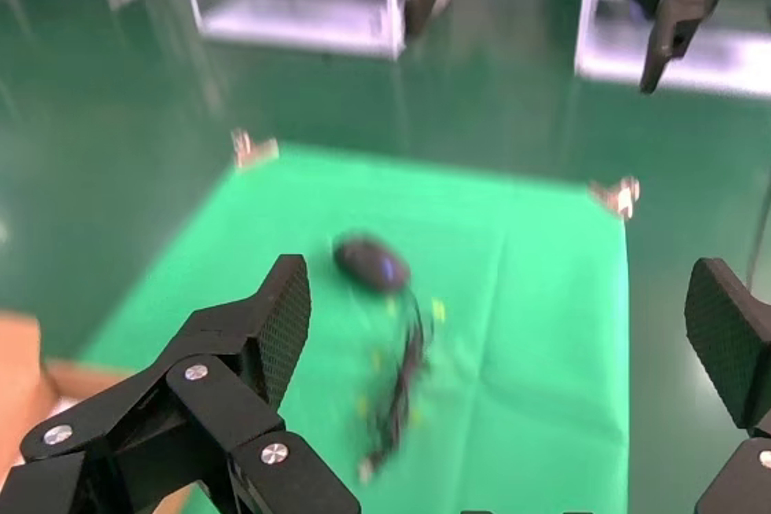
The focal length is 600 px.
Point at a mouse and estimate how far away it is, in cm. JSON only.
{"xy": [369, 261], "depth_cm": 66.9}
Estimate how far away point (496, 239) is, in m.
0.743
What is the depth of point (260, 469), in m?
0.084
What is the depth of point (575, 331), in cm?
64.9
